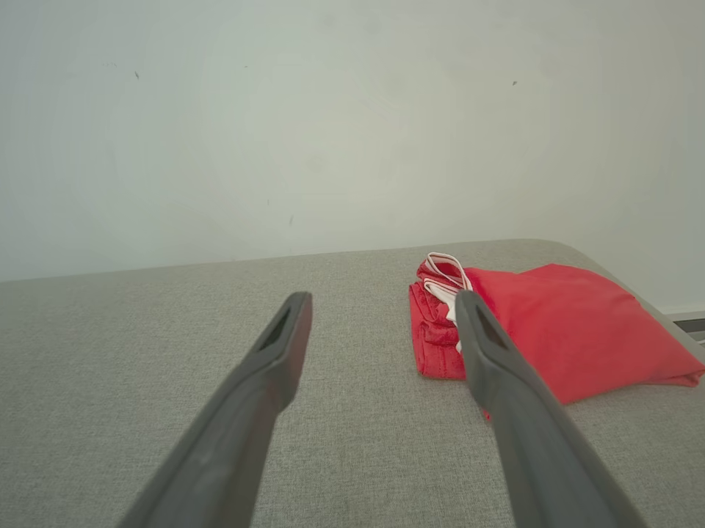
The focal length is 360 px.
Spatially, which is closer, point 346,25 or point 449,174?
point 346,25

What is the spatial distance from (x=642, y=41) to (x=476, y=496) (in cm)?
65.8

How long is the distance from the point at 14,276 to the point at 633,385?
928 mm

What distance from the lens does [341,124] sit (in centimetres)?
55.0

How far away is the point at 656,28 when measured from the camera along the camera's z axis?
1.542 feet

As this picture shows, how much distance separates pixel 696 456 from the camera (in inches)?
7.79

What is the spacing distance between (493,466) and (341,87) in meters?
0.508

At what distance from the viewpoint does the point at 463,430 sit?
23.0 cm

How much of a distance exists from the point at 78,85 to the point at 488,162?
620 millimetres

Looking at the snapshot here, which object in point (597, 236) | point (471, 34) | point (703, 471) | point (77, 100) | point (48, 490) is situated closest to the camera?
point (703, 471)

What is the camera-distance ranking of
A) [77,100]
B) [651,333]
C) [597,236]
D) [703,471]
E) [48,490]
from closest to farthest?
[703,471], [48,490], [651,333], [77,100], [597,236]

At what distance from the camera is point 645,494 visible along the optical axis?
18.4cm

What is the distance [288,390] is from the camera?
0.087 metres

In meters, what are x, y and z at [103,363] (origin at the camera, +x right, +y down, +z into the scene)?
(-0.205, 0.082, 0.316)

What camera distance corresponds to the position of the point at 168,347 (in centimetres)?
32.4

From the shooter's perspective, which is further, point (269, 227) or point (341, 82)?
point (269, 227)

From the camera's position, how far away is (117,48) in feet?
1.701

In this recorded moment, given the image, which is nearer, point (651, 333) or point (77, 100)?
point (651, 333)

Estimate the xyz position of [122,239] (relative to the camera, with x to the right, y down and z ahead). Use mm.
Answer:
(-388, -42, 648)

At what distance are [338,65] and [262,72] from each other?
109 mm

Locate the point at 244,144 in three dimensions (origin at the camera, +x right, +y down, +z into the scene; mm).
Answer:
(-164, -184, 570)

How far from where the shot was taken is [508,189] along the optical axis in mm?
586

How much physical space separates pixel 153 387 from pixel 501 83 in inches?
22.42
